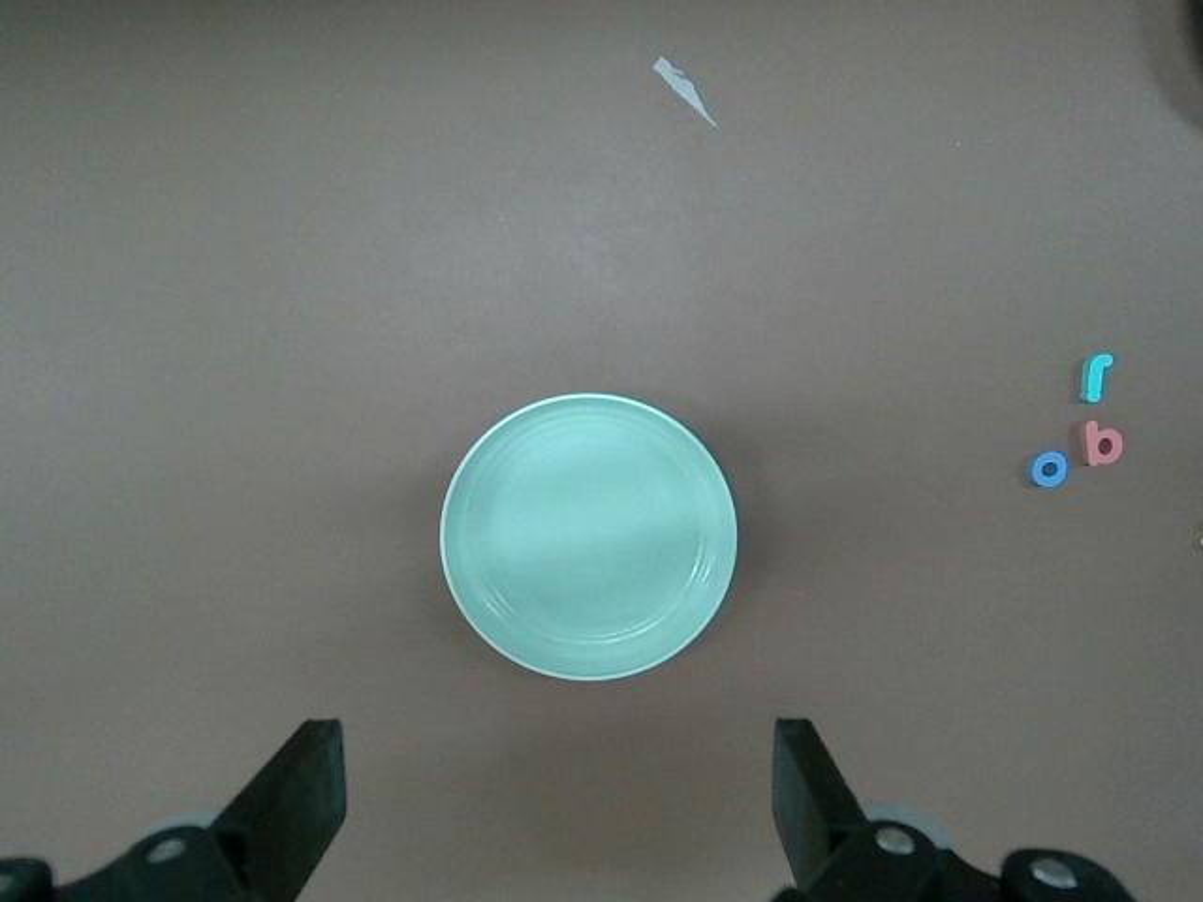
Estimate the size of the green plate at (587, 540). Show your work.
Real size ≈ 19.9 cm
Edge pixels: (440, 537), (735, 537)
Size in pixels = 735 - 440 = 295 px
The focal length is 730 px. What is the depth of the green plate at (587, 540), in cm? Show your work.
Distance from the camera = focal length * real size / size in pixels = 730 * 19.9 / 295 = 49.2 cm
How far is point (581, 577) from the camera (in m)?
0.511
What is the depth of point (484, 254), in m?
0.481
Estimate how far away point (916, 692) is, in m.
0.533
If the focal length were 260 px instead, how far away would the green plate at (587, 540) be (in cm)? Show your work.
Distance from the camera = focal length * real size / size in pixels = 260 * 19.9 / 295 = 17.5 cm
